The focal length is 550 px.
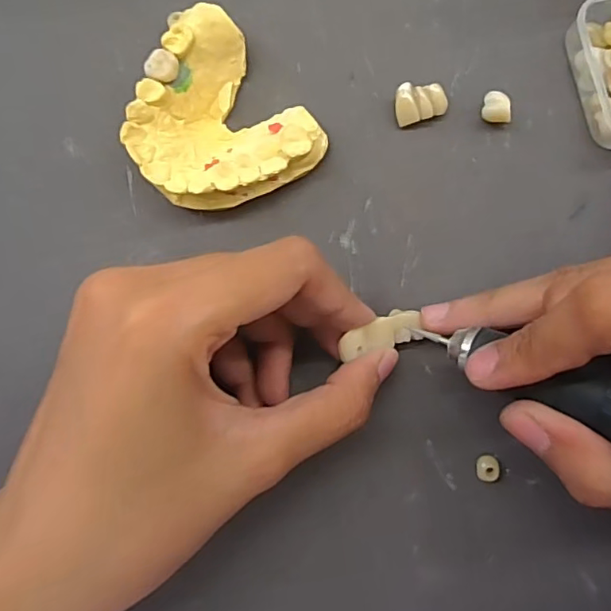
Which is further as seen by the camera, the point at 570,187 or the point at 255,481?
the point at 570,187

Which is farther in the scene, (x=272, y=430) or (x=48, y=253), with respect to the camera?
(x=48, y=253)

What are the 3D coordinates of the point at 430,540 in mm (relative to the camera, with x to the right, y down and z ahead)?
(46, 83, 202)

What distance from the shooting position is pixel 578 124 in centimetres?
19.9

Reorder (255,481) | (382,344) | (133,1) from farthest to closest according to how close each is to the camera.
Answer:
1. (133,1)
2. (382,344)
3. (255,481)

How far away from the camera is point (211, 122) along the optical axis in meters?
0.206

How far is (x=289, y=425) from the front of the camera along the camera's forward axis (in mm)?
164

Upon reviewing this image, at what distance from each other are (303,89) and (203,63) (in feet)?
0.125

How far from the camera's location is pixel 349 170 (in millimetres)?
202

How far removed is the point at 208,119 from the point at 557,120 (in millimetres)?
134

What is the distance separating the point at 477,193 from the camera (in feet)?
0.659

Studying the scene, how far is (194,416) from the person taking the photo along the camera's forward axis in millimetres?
149

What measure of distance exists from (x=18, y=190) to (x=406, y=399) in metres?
0.170

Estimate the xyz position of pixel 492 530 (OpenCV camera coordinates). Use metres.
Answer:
(0.069, 0.080, 0.202)

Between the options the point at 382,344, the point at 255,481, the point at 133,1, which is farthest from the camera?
the point at 133,1

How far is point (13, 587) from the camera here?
0.152 metres

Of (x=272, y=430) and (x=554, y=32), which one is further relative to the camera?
(x=554, y=32)

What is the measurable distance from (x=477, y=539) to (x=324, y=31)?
7.84 inches

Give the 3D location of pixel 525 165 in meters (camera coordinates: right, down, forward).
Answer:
(0.085, -0.055, 0.200)

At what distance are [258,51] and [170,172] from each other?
0.203 feet

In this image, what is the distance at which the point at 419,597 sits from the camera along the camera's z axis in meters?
0.203

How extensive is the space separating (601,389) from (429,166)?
10.0 centimetres

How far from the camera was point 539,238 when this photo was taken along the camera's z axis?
0.199 meters
